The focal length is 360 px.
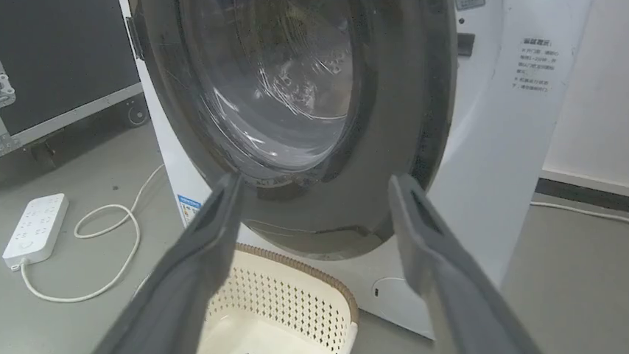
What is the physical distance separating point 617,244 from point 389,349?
559 millimetres

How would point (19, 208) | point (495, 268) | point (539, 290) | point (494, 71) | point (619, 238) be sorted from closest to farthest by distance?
point (494, 71)
point (495, 268)
point (539, 290)
point (619, 238)
point (19, 208)

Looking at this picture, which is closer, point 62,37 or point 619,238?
point 619,238

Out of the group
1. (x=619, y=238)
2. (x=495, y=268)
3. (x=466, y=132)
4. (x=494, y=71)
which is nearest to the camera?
(x=494, y=71)

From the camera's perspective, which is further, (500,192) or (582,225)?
(582,225)

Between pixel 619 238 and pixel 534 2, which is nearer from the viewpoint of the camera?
pixel 534 2

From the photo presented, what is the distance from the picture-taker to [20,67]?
92.3 centimetres

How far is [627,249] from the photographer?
0.742 metres

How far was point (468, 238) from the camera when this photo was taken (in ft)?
1.443

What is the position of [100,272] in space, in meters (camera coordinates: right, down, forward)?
(-0.458, 0.204, 0.759)

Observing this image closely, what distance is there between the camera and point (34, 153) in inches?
42.01

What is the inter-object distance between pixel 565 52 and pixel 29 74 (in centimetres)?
120.3

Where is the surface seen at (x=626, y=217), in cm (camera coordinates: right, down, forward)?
(70.9, 9.2, 80.9)

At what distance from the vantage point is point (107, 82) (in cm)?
116.8

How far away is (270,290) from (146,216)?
18.67 inches

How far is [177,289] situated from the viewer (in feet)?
0.229

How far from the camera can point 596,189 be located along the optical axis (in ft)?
2.716

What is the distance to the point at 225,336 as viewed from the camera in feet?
2.029

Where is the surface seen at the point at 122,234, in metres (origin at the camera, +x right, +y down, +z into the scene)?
(-0.462, 0.138, 0.855)

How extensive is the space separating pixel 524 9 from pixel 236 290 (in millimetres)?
574

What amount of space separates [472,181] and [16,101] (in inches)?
45.04

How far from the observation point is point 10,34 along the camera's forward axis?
0.881 metres

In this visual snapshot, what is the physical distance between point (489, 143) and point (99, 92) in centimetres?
120.5
